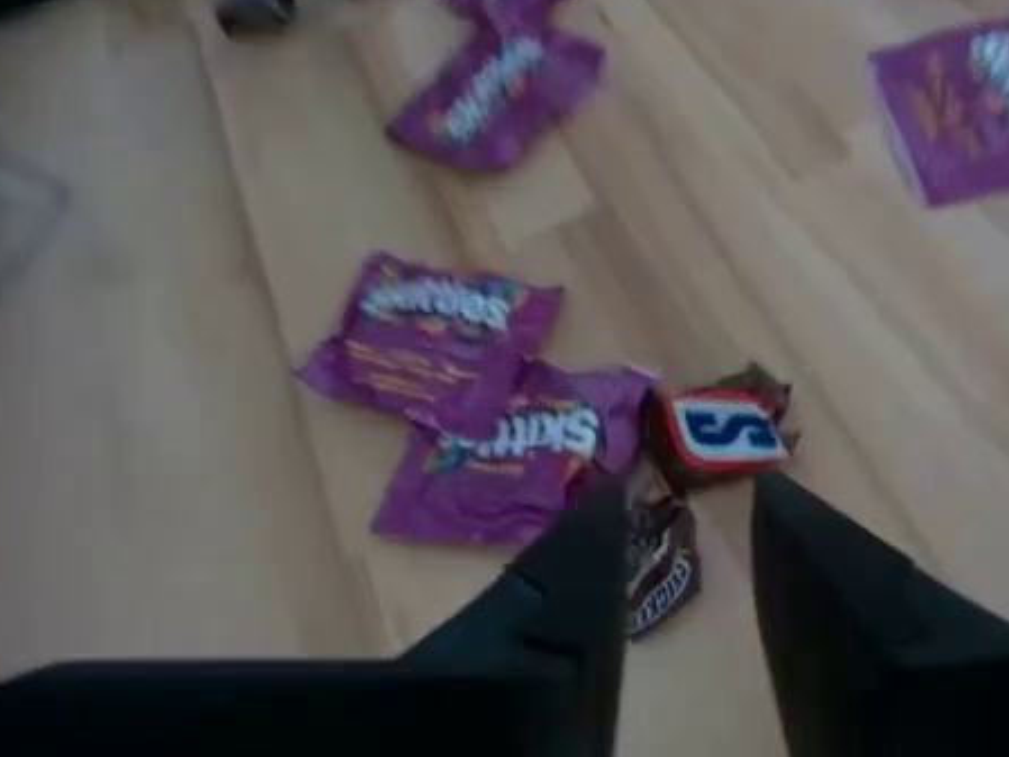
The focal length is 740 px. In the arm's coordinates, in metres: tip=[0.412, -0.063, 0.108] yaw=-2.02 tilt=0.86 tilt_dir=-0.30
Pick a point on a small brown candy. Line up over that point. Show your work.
Small brown candy: at (657, 564)
Spot straight below the gripper: (707, 631)
Error right in the picture ≈ -0.011 m
Error up in the picture ≈ 0.014 m
Picture right, in the arm's axes = (cos(yaw), sin(yaw)) = (cos(-2.02), sin(-2.02)) = (-0.434, -0.901)
Picture up, in the arm's axes = (-sin(yaw), cos(yaw)) = (0.901, -0.434)
Move = error right * picture right + error up * picture up = -0.011 * (-0.434, -0.901) + 0.014 * (0.901, -0.434) = (0.017, 0.004) m
New position = tip + move = (0.412, -0.063) + (0.017, 0.004) = (0.429, -0.059) m
Length of the move = sqrt(0.017^2 + 0.004^2) = 0.017 m
Already lined up (within 0.02 m)? 0.017 < 0.02, so yes
